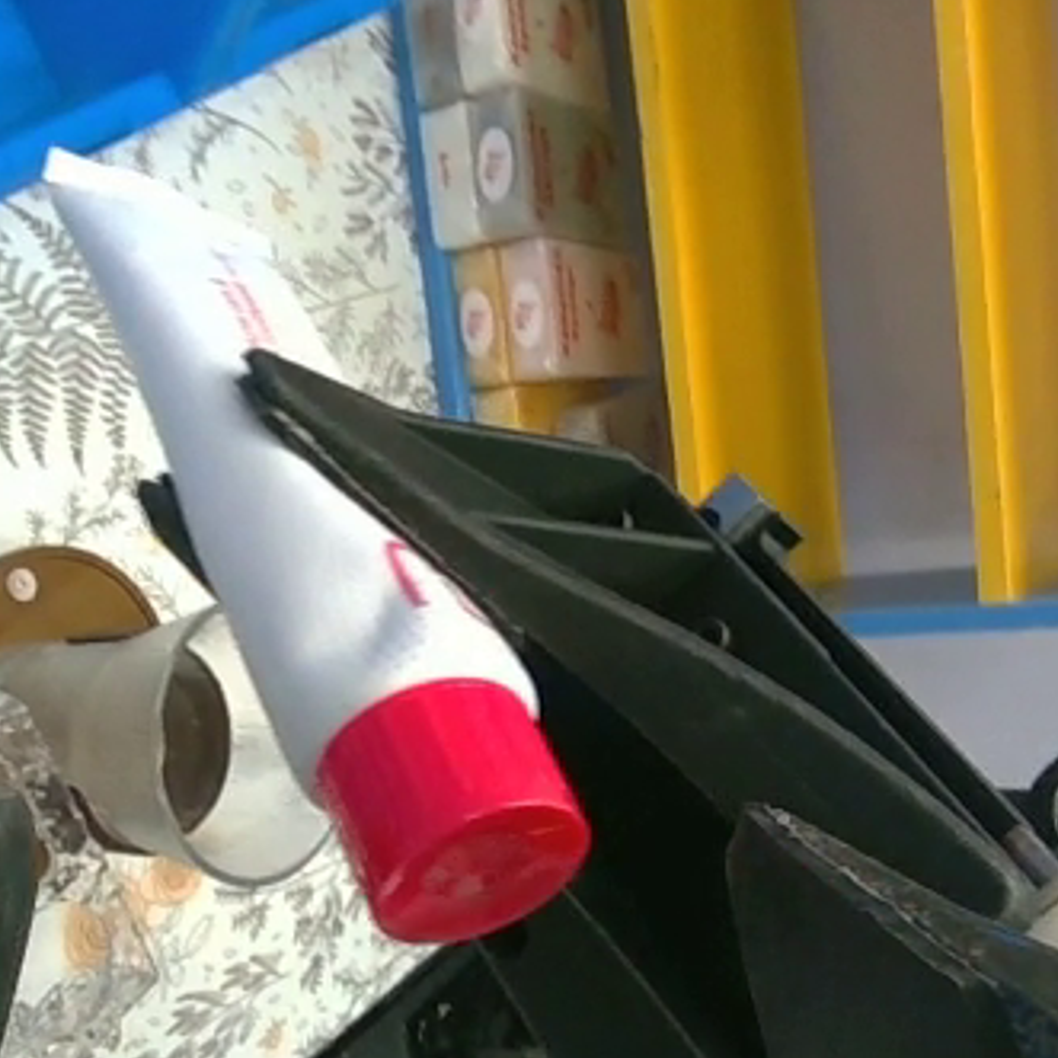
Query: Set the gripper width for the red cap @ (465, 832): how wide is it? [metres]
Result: 0.024m
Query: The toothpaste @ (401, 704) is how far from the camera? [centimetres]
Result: 14.1cm
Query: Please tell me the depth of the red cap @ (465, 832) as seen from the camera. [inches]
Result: 5.2in
